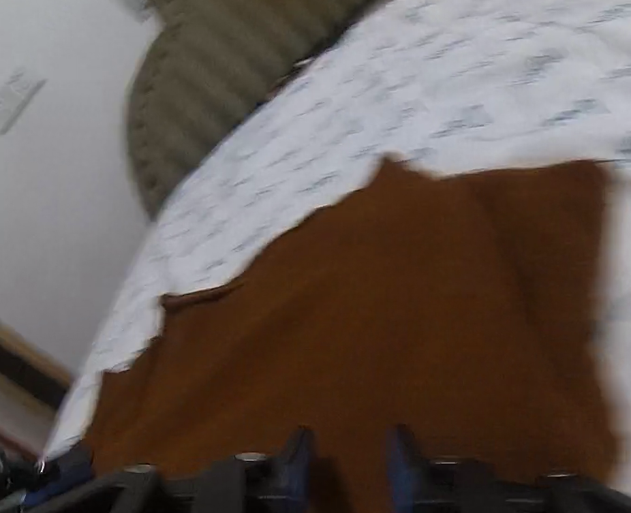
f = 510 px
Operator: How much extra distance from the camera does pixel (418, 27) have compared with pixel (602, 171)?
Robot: 31.1 centimeters.
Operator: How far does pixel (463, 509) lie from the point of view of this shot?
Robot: 7.2 centimeters.
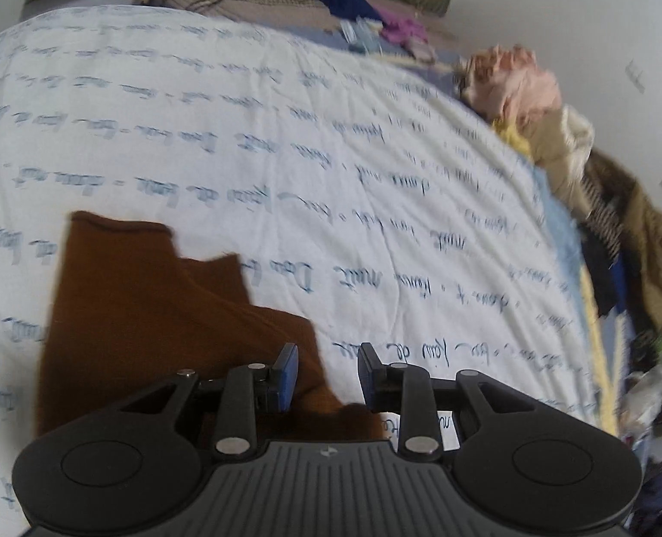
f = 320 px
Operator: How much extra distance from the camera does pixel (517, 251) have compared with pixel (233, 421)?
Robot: 32.7 centimeters.
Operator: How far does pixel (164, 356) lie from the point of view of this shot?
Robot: 18.8 centimeters.
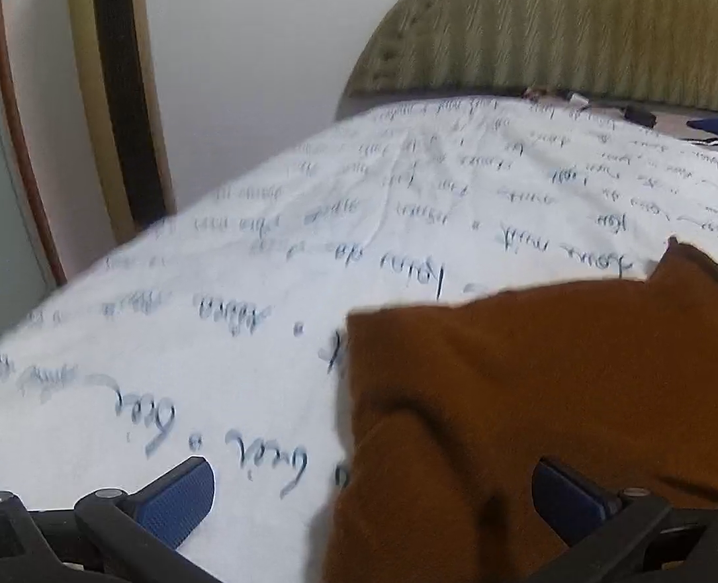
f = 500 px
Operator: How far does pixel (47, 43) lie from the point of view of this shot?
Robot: 77.2 centimeters.
